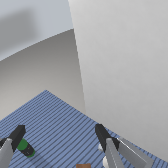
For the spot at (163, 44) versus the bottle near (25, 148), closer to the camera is the bottle near (25, 148).
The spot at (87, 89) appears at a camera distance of 1.003 m.
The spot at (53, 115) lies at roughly 0.552 m from the camera.
